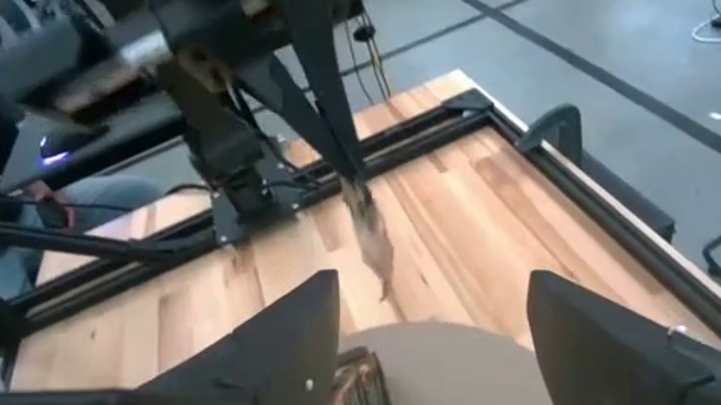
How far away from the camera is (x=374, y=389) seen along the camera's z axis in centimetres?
40.1

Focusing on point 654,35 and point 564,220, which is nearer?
point 564,220

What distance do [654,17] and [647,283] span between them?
2425 millimetres

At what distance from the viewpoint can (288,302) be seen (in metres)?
0.086

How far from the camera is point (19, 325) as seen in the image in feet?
2.256

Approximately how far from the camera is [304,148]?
0.823 m

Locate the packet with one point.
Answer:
(372, 247)

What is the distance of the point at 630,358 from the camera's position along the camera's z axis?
67 mm

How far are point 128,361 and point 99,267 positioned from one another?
0.597ft

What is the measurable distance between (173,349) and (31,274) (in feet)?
1.153

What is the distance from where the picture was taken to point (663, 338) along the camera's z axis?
7.1 cm

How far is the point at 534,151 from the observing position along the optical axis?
63.9 cm

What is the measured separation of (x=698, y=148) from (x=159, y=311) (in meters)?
1.808

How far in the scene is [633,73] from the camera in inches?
81.95

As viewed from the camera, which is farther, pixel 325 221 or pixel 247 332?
pixel 325 221

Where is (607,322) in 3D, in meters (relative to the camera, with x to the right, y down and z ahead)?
(0.040, 0.019, 0.076)

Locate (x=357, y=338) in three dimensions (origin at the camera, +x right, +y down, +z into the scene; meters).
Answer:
(-0.002, 0.146, 0.529)

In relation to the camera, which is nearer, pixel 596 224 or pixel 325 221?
pixel 596 224
